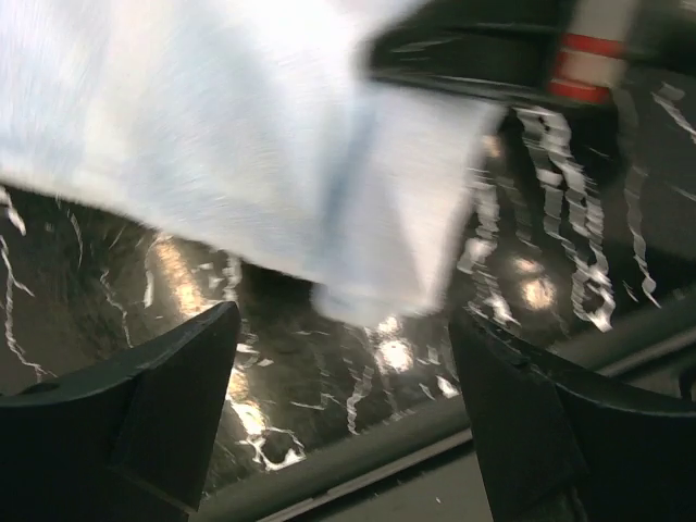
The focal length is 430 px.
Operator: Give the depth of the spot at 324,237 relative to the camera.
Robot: 20.0cm.
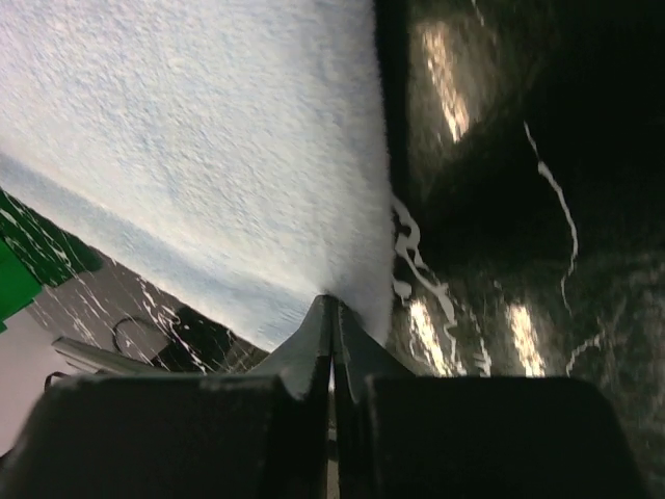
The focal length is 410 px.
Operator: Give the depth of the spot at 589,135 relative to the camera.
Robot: 8.3cm.
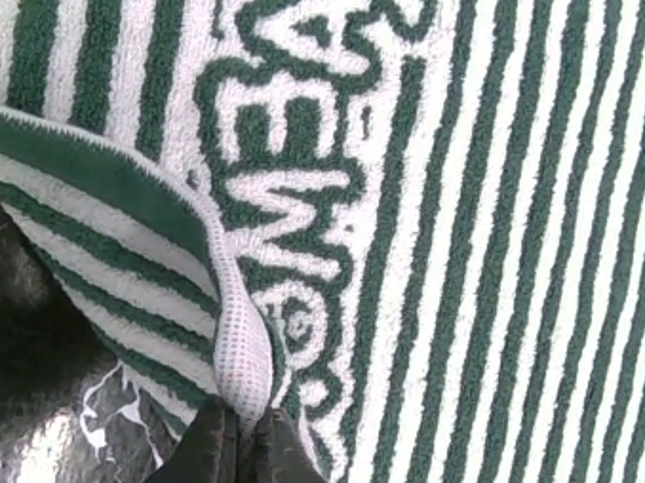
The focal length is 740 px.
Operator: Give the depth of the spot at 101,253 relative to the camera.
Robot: 18.7cm.
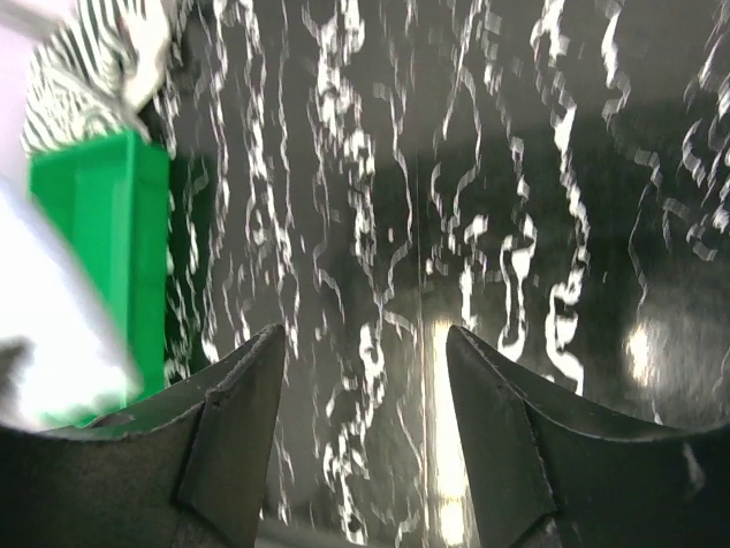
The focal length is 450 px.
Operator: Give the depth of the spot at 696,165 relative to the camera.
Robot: 30.9cm.
